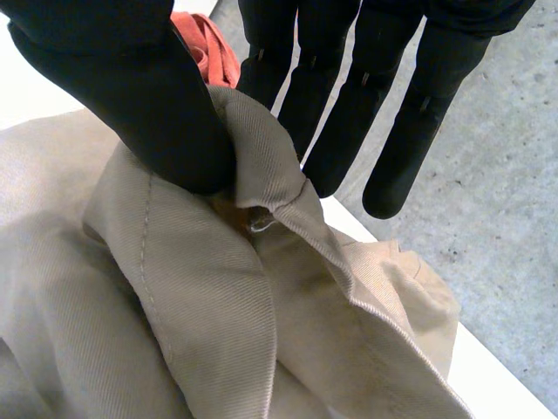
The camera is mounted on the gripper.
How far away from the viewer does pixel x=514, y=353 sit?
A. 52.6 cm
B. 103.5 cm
A
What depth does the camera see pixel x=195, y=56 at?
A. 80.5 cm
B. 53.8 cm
B
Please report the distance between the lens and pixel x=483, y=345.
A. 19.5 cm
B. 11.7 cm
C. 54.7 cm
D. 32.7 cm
C
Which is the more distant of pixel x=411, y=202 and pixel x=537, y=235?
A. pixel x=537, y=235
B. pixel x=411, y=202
B
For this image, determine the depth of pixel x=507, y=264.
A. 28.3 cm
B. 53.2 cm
B
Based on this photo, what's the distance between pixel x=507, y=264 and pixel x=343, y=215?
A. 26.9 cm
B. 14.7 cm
A
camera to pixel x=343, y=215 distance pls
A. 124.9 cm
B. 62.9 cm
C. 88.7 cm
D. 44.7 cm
B
